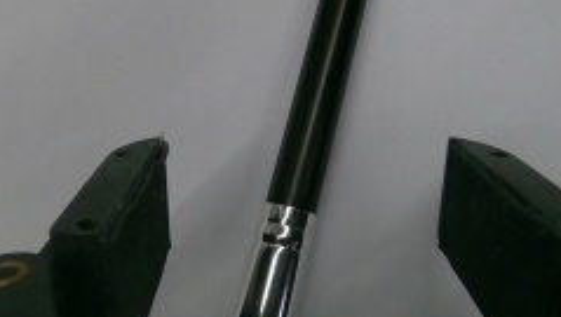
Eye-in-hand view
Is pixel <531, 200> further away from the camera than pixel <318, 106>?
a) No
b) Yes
a) No
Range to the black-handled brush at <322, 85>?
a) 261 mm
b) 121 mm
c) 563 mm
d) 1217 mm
b) 121 mm
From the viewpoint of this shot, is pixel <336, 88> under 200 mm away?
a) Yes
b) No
a) Yes
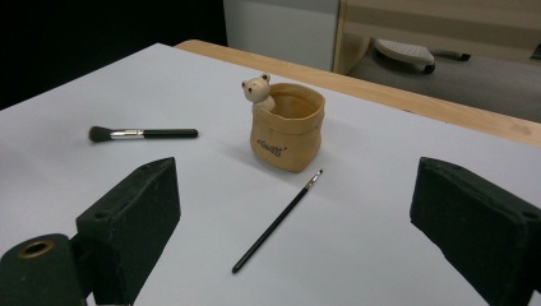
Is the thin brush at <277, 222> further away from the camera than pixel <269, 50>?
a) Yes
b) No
b) No
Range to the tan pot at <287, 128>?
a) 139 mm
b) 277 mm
b) 277 mm
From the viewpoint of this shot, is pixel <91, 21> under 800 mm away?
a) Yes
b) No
b) No
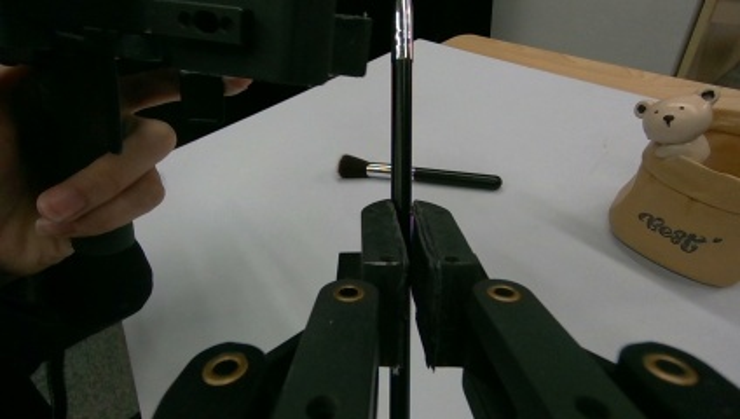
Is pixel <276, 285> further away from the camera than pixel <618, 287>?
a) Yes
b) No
a) Yes
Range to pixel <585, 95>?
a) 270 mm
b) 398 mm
b) 398 mm
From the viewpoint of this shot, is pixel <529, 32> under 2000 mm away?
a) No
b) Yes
b) Yes
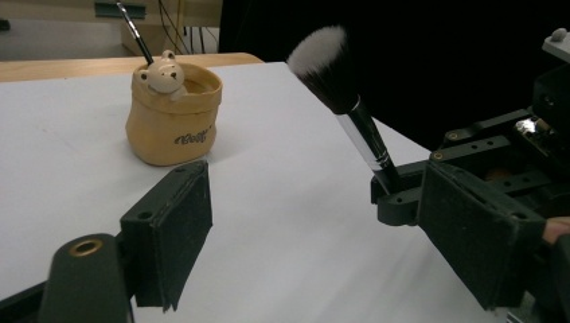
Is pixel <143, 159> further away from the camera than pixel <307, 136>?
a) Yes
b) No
b) No
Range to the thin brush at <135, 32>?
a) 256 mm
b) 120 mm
a) 256 mm
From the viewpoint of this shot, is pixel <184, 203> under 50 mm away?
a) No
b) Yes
a) No
